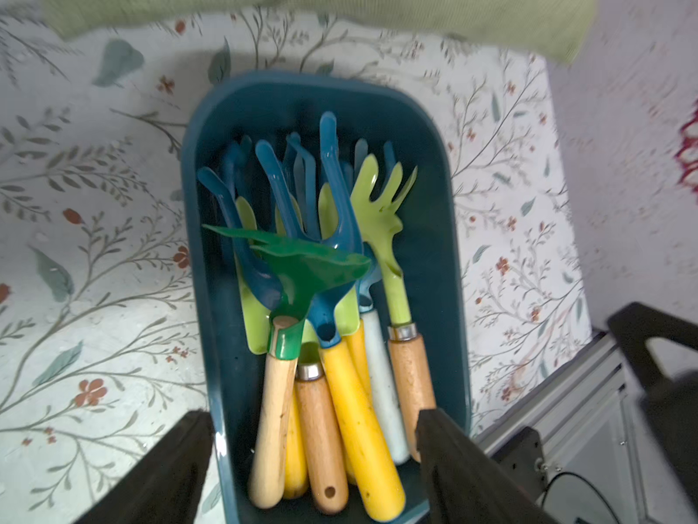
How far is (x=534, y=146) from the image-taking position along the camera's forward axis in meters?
0.348

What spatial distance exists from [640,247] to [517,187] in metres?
0.212

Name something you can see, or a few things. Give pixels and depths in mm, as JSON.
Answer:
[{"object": "dark green rake", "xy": [309, 263], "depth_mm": 146}]

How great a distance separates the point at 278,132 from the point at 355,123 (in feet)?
0.159

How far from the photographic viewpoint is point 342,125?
184mm

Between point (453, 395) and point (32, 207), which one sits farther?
point (453, 395)

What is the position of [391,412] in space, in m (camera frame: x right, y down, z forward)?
(0.028, 0.096, 0.204)

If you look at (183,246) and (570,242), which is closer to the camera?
(183,246)

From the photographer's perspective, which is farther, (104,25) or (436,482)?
(104,25)

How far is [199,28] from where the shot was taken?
177 millimetres

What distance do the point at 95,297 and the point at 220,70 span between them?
15.1 centimetres

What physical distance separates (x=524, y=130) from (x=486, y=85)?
6.9 centimetres

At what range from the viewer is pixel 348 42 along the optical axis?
23.0 centimetres

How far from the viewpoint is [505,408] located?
1.077ft

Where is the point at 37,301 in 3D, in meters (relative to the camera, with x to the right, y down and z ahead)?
(-0.165, 0.019, 0.140)

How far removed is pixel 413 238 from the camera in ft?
0.687

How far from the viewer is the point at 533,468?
341mm

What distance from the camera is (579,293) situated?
0.400 metres
